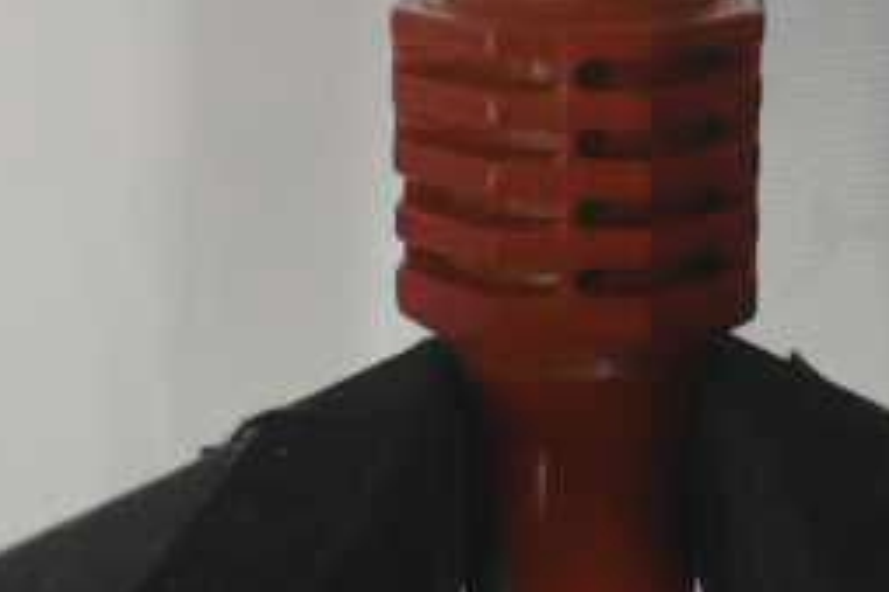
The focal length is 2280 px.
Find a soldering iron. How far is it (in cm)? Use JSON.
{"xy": [572, 586], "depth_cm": 15.2}
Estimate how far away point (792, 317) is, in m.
0.222
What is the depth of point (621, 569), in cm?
15.2
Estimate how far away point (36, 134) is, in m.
0.203
